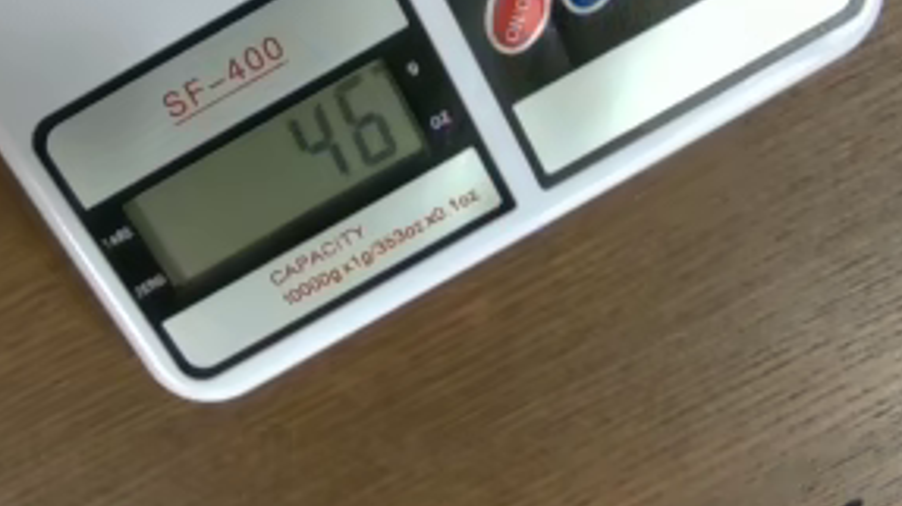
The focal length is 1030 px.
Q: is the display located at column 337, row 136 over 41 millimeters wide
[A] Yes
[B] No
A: [B] No
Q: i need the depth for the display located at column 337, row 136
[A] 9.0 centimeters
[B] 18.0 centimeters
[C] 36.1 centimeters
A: [B] 18.0 centimeters
